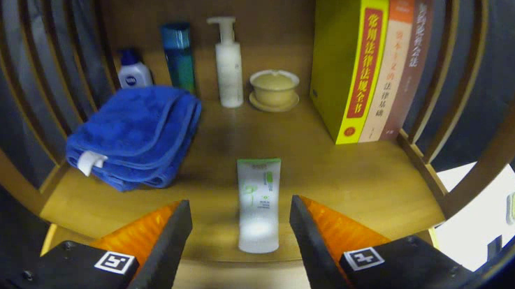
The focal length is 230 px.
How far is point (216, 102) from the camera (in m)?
0.479
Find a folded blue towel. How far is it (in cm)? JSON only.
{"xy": [137, 134], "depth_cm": 27.1}
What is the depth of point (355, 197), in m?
0.235
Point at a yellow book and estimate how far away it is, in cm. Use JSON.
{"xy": [350, 54], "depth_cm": 25.2}
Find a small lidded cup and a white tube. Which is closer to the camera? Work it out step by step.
Small lidded cup: at (274, 89), depth ~ 38.4 cm
White tube: at (258, 204), depth ~ 22.6 cm
Comparison: 22.6 < 38.4
Closer to the camera: white tube
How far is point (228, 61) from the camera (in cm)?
40.8
